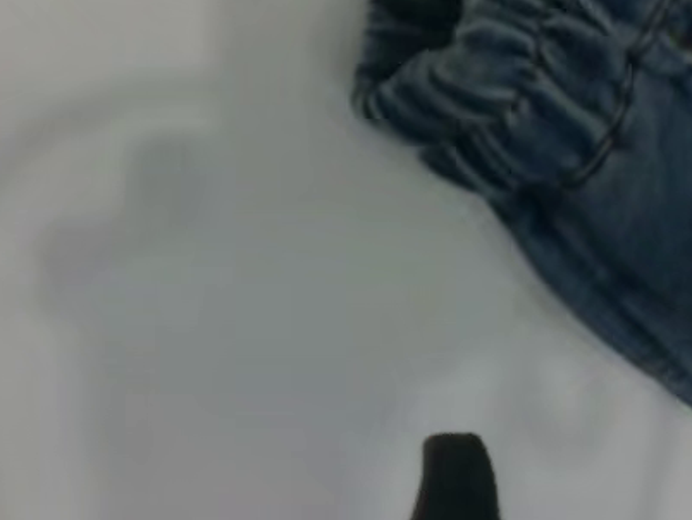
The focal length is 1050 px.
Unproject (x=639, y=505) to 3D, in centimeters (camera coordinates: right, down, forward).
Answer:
(6.7, 5.7, 24.2)

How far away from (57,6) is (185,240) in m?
0.054

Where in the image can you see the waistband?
[501,68]

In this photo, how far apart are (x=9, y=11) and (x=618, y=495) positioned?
169 mm

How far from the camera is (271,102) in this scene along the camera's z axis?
0.224 meters

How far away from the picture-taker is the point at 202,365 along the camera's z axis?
23.1cm

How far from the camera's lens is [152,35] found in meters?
0.220

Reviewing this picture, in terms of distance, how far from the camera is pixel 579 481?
0.241 meters

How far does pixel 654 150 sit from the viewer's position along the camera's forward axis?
0.734ft

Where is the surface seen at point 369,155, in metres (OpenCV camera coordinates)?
(0.005, -0.023, 0.227)

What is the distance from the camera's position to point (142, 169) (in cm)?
22.4

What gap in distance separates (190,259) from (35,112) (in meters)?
0.044

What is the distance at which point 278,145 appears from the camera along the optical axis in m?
0.225

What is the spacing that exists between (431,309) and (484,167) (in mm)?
33

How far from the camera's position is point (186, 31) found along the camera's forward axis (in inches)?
8.67
